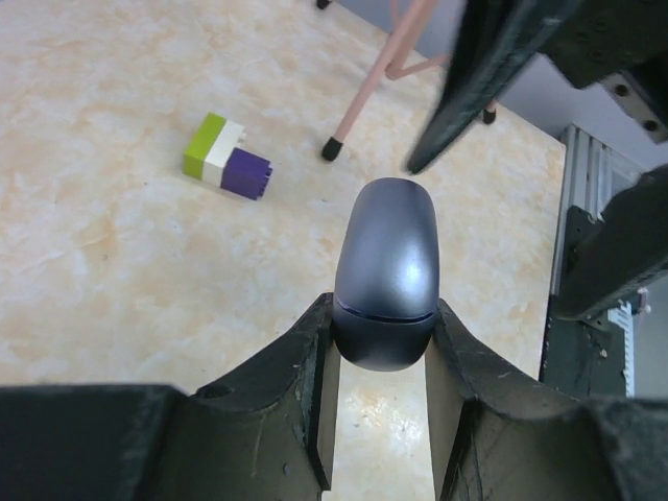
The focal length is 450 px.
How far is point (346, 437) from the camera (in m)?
0.389
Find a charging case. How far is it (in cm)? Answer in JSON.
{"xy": [387, 246], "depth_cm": 11.2}
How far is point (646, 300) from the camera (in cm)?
63.5
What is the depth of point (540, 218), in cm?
64.6
